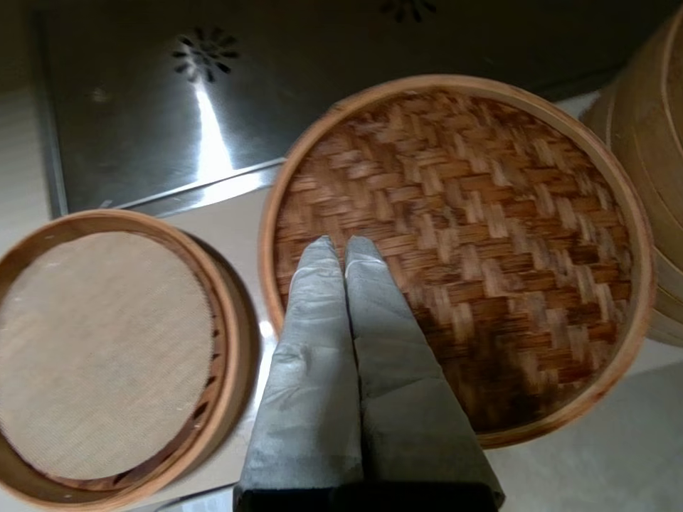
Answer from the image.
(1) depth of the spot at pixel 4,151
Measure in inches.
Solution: 20.2 inches
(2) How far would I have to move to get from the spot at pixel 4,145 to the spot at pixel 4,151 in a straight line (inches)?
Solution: 0.3 inches
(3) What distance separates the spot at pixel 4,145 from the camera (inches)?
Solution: 20.3 inches
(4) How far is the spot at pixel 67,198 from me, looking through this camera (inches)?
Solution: 19.8 inches
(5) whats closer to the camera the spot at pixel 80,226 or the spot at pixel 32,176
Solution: the spot at pixel 80,226
